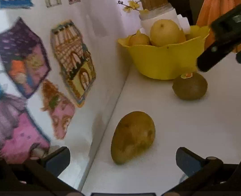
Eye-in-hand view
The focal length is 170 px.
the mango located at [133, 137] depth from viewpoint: 7.5 inches.
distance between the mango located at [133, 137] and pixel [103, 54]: 6.5 inches.
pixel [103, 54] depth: 11.5 inches.
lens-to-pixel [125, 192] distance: 6.6 inches.
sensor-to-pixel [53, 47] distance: 6.5 inches.
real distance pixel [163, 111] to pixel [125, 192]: 6.0 inches.
